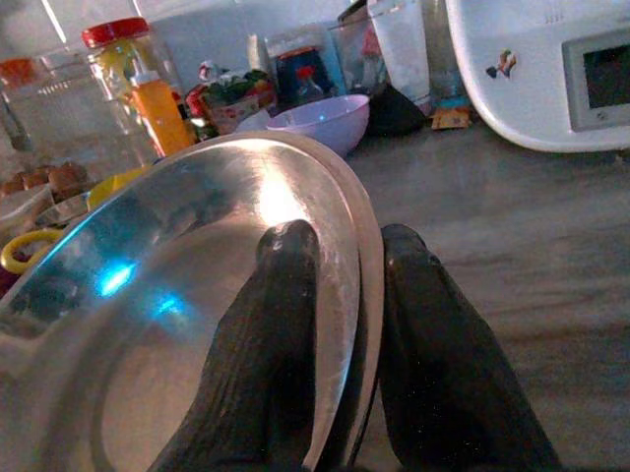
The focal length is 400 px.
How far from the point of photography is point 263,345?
60 mm

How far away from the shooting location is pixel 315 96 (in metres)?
0.57

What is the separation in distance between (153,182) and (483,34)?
0.32 metres

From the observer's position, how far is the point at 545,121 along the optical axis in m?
0.32

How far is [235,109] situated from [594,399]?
498mm

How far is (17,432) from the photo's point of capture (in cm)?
14.1

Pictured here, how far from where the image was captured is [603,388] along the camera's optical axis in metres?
0.15

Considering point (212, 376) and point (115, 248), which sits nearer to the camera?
point (212, 376)

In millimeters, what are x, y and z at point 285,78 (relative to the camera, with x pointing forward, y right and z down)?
(576, -44, -222)

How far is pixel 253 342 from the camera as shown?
60 millimetres

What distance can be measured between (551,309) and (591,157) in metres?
0.20

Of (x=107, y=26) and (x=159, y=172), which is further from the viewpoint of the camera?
(x=107, y=26)

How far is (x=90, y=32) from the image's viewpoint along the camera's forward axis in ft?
1.95

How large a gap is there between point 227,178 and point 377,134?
0.39 meters

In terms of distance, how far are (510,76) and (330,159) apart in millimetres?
289

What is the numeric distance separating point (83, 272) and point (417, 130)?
0.44 meters

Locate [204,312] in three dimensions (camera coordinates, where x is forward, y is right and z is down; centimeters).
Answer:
(16.5, -4.6, 3.4)

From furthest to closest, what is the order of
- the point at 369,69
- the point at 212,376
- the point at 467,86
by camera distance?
the point at 369,69
the point at 467,86
the point at 212,376

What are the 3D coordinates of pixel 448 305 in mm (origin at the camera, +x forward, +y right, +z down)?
(66, 22, 12)

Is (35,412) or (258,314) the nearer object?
(258,314)

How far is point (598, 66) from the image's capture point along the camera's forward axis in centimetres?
31.1

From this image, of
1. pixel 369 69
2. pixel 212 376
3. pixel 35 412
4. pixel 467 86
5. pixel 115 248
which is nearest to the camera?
pixel 212 376

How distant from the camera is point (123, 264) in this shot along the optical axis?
0.18m
